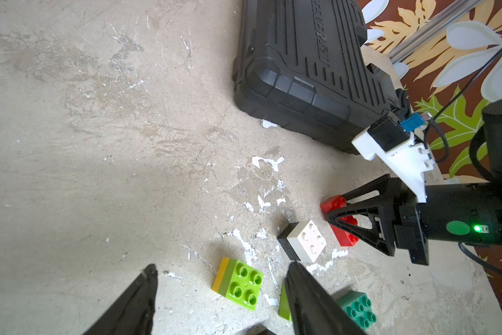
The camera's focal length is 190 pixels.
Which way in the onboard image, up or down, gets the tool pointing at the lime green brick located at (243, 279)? To be aimed dead at the lime green brick located at (243, 279), I should move in my camera view down.
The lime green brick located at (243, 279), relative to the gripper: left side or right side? To reach the lime green brick located at (243, 279), the hand has to go right.
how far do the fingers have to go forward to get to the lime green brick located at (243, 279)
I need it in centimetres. Projected onto the approach axis, the distance from the fingertips to the lime green brick located at (243, 279) comes to 5.3 centimetres.
